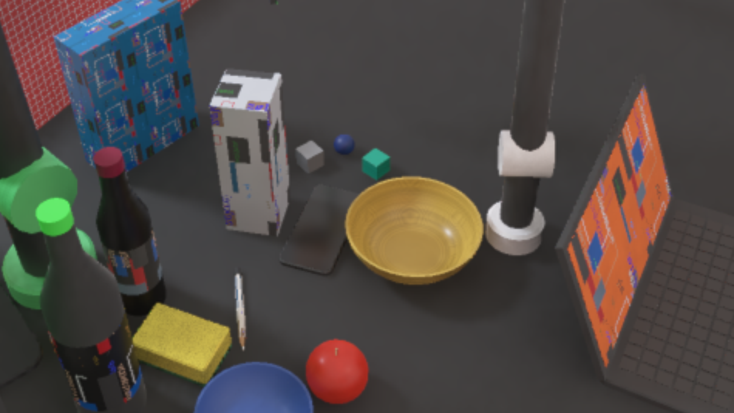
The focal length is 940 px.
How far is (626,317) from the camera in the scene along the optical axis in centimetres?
110.5

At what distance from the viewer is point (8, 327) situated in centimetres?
109.0

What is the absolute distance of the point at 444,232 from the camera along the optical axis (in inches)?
47.36

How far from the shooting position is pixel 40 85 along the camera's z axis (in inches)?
60.02

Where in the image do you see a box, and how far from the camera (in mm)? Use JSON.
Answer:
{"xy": [251, 150], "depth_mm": 1106}

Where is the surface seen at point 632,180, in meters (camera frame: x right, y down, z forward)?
(0.301, -0.031, 1.114)

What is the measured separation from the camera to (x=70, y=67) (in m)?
1.163

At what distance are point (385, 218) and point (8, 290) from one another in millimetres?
479

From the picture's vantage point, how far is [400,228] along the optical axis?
1213 millimetres

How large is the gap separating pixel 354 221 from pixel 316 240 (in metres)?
0.056

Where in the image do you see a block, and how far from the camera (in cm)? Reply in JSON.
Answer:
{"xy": [309, 157], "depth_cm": 127.2}

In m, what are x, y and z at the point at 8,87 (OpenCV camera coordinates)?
(-0.362, -0.119, 0.921)

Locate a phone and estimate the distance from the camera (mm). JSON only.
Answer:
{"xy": [319, 231], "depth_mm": 1203}

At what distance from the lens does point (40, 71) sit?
1512 mm

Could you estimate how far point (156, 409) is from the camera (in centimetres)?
102.9
